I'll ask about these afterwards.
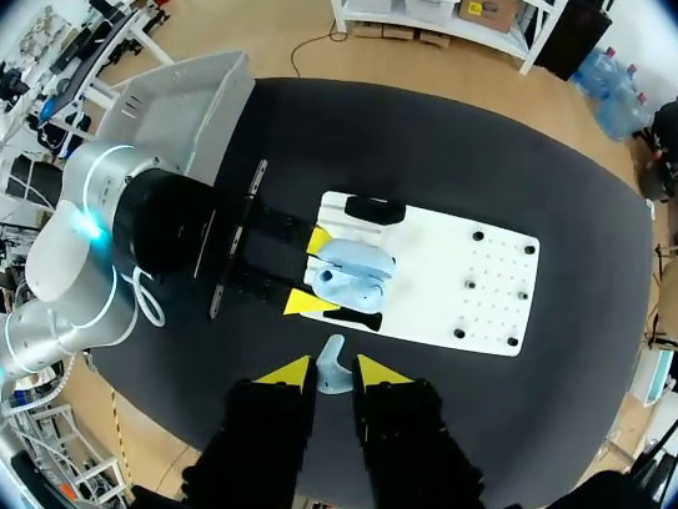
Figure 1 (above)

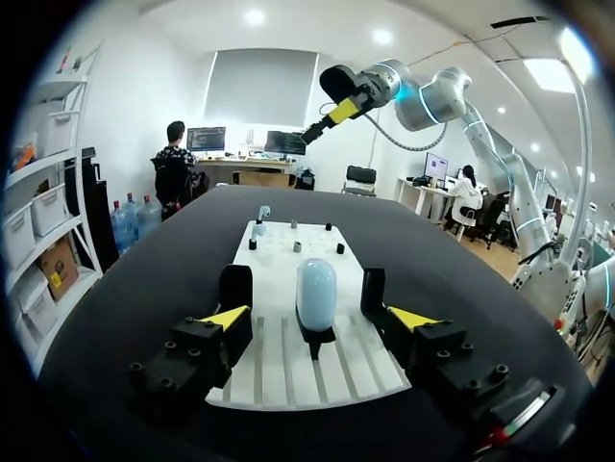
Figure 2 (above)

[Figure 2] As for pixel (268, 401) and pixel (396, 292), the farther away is pixel (396, 292).
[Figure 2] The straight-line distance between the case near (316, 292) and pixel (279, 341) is 5.5 cm.
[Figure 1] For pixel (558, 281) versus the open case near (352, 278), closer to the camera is the open case near (352, 278).
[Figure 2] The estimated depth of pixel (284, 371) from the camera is 11.3 cm.
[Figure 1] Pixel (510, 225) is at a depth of 29.5 cm.
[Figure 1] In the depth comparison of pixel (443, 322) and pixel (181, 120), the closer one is pixel (443, 322).
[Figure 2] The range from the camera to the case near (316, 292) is 12.3 cm.
